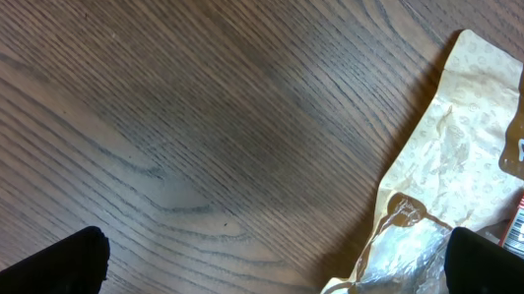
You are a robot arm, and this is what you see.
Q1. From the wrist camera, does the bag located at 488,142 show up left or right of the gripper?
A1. Hmm, right.

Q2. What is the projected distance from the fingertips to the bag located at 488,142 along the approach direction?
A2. Approximately 79 mm.

